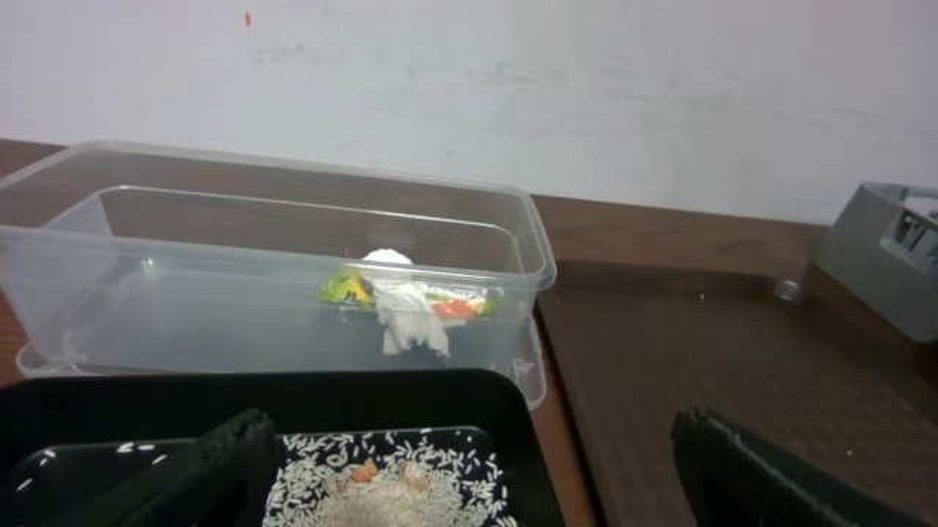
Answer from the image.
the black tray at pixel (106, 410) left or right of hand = Left
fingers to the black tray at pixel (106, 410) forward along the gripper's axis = 11.1 centimetres
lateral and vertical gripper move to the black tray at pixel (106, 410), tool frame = 18.6 centimetres left / 10.0 centimetres down
